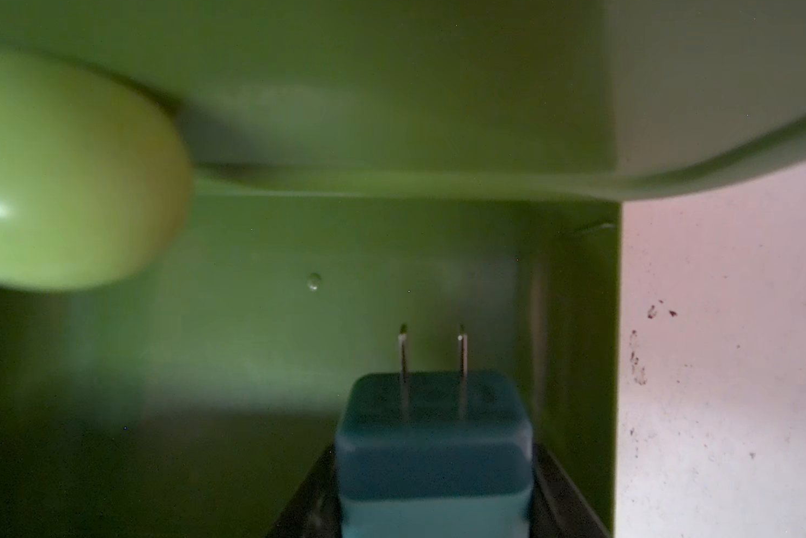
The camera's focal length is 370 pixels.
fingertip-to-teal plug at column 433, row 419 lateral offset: 0.3 centimetres left
